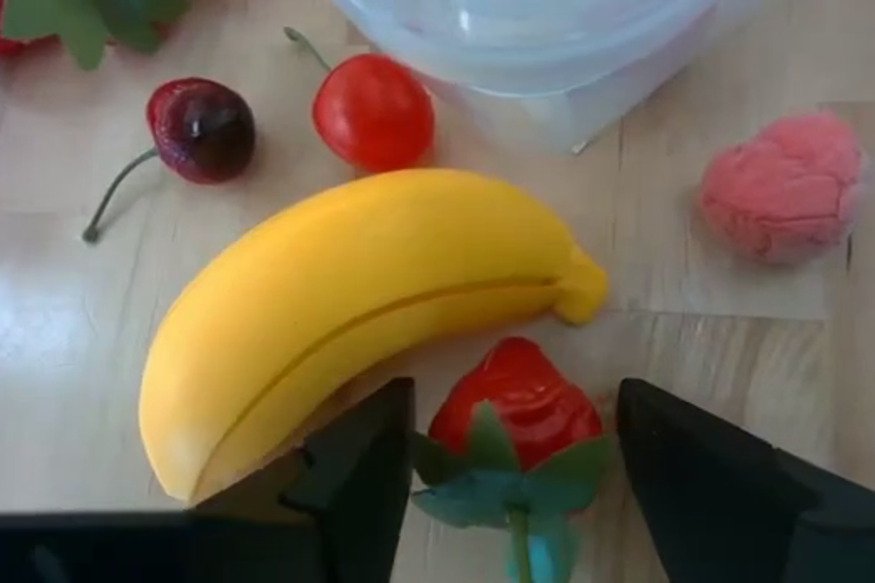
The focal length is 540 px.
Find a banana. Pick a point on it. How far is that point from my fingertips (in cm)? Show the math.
Where the fingertips would meet: at (519, 400), depth: about 11.0 cm
Banana: at (349, 310), depth: about 9.2 cm
Forward = object depth - fingertip depth = 9.2 - 11.0 = -1.8 cm
Right of the fingertips: about -3.0 cm
Down from the fingertips: about -1.8 cm
Distance = sqrt(forward^2 + right^2 + down^2) = sqrt((-1.8)^2 + (-3.0)^2 + (-1.8)^2) = 3.9 cm
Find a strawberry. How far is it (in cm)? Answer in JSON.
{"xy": [515, 407], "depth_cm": 9.5}
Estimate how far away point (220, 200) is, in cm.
13.3
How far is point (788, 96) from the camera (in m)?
0.119
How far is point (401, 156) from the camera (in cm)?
11.6
